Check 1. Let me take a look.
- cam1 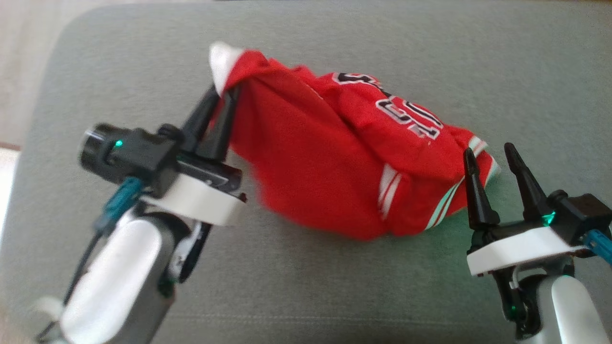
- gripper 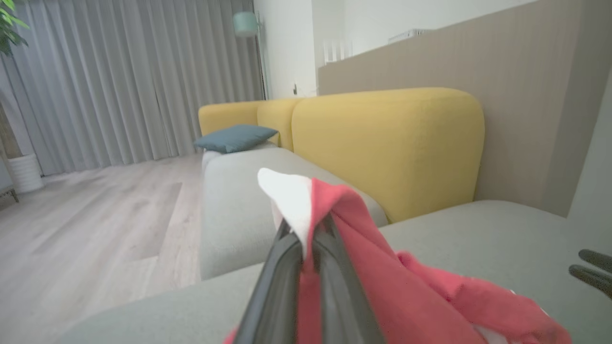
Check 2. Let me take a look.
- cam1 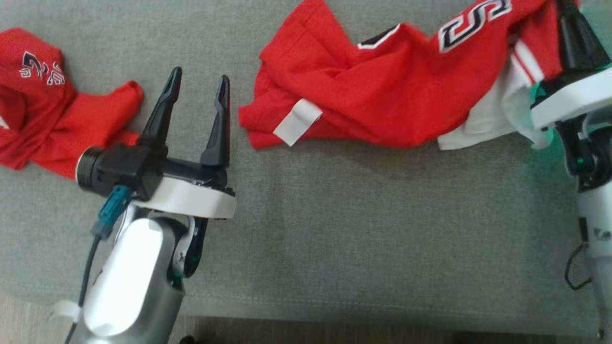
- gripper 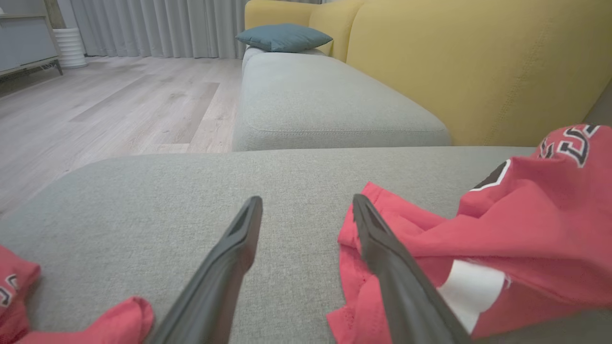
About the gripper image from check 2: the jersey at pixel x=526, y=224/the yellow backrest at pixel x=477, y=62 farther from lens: The yellow backrest
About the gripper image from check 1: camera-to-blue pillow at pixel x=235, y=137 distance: 1.67 m
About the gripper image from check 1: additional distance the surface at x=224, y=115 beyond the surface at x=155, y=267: 1.62 m
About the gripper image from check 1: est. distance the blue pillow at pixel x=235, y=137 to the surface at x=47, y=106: 2.94 m
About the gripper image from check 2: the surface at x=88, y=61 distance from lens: 2.65 m
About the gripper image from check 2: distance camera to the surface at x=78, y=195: 0.25 m
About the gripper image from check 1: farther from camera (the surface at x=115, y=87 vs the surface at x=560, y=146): The surface at x=115, y=87
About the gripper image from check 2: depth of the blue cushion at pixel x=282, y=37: 1.41 m
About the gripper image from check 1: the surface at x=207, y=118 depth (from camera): 2.65 m
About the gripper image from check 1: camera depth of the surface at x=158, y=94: 3.12 m
